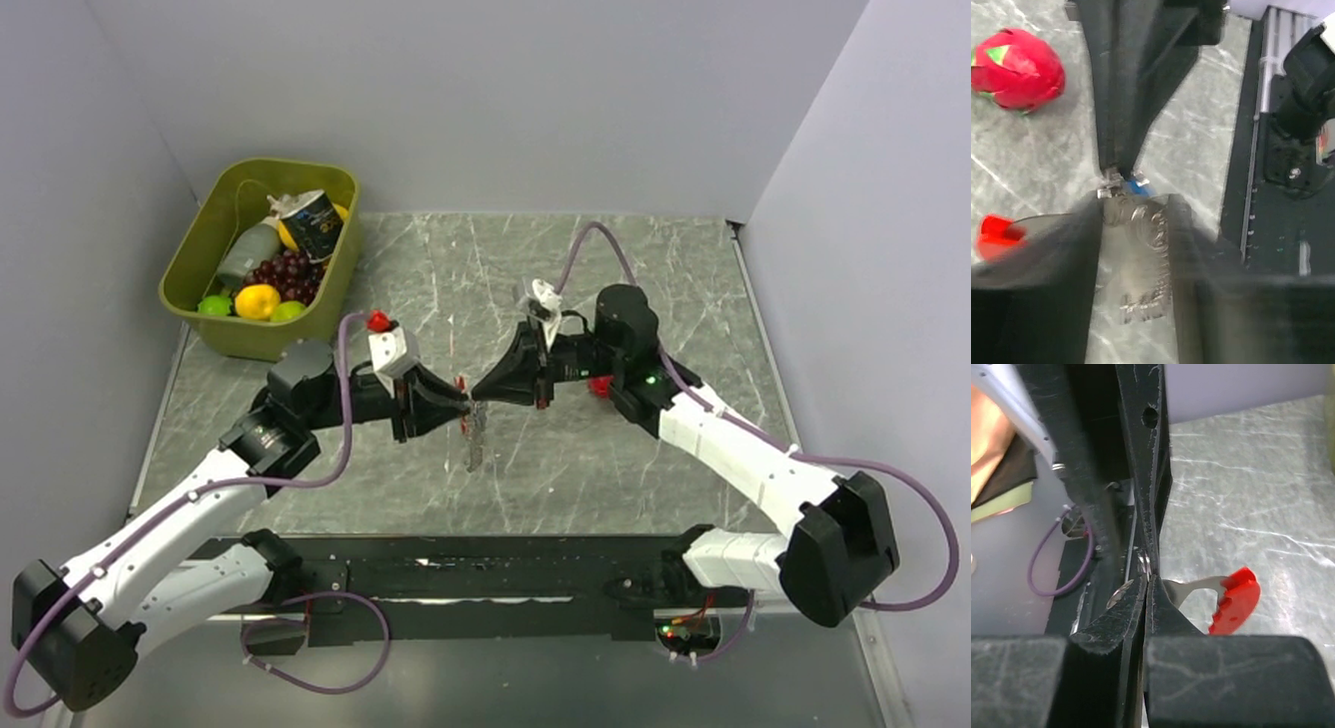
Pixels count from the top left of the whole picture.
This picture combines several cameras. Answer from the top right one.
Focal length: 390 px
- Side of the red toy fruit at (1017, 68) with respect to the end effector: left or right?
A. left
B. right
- A. left
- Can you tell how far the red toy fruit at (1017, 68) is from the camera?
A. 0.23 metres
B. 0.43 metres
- B. 0.43 metres
